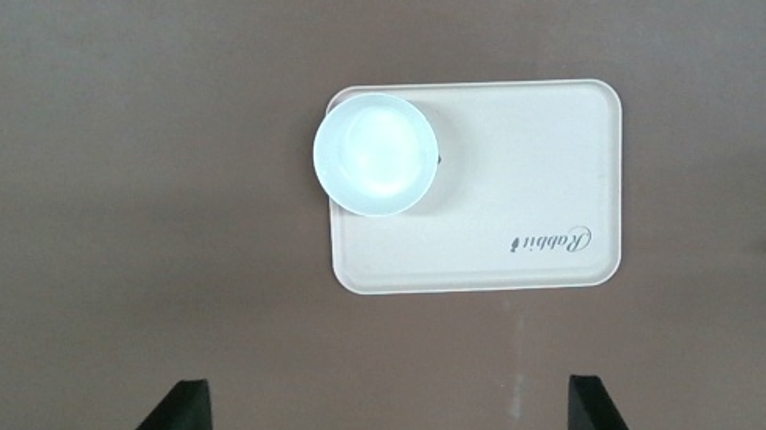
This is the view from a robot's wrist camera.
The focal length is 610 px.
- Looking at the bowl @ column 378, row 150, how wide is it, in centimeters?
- ~12.1 cm
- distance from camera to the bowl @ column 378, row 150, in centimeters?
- ~61.4 cm
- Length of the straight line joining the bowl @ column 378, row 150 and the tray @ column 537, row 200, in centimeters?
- ~17.6 cm
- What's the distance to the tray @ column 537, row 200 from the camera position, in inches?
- ~25.2 in
